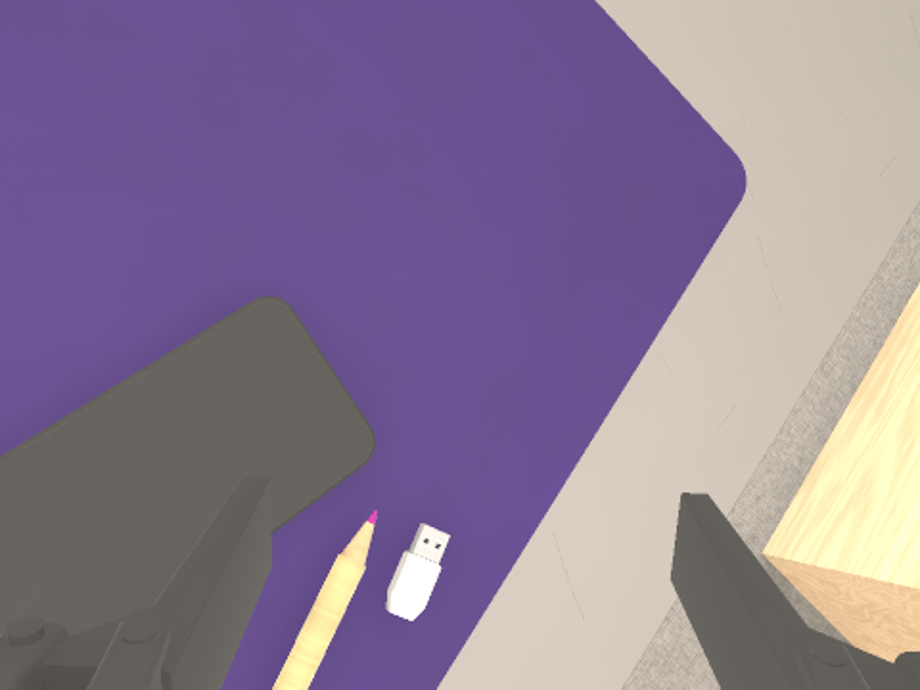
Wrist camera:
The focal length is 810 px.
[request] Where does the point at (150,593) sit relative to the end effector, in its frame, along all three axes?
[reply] Your fingertips get to the point at (150,593) if you move the hand 10.6 centimetres left, 7.2 centimetres down and 9.0 centimetres forward.
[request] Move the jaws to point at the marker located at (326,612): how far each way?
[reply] The alignment correction needed for the marker located at (326,612) in the gripper frame is 5.1 centimetres left and 9.0 centimetres down.
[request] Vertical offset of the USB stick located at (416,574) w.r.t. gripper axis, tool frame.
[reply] In the wrist camera image, the vertical offset of the USB stick located at (416,574) from the gripper's pointing line is 8.7 centimetres down.
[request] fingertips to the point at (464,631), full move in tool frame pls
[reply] To touch the point at (464,631), the robot must shift its gripper 0.1 centimetres left, 11.7 centimetres down and 13.2 centimetres forward.
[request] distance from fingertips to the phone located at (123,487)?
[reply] Measured from the fingertips, the phone located at (123,487) is 15.6 centimetres away.
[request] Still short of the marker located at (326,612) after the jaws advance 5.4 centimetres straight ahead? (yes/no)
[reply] Yes.
